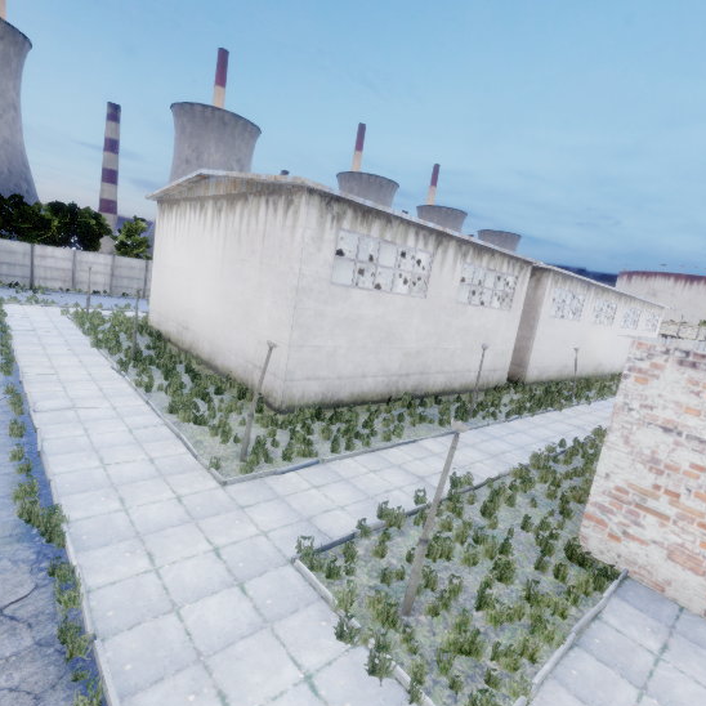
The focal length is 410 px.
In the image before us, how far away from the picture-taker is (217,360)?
62.9 feet

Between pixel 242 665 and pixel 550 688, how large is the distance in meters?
4.37

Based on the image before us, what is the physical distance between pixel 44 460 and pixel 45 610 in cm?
458

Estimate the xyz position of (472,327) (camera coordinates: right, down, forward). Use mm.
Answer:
(6452, -1377, 21940)

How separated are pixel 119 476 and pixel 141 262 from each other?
36653mm

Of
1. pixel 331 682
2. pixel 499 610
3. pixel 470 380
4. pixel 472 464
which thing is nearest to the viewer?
pixel 331 682

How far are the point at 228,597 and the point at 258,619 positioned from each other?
0.66 metres

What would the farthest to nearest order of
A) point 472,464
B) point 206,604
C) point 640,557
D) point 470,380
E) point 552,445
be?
point 470,380 > point 552,445 > point 472,464 > point 640,557 > point 206,604

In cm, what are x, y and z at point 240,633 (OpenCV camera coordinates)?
(-162, 406, 608)

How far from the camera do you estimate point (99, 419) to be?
12.5 meters

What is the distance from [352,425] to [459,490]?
4151mm

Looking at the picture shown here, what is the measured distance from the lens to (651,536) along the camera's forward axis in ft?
27.5

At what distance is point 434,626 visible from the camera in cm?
666

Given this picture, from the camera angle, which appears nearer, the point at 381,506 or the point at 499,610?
the point at 499,610

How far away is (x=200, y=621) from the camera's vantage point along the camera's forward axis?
618cm

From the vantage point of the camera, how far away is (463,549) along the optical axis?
8790 mm

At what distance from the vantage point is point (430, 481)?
1161cm

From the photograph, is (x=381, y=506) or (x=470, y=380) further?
(x=470, y=380)

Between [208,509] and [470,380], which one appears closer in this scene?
[208,509]

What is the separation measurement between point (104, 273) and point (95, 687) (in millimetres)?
41297

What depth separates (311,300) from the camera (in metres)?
14.8

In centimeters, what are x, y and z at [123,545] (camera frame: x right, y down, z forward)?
(-406, 340, 751)

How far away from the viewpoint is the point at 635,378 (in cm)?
858
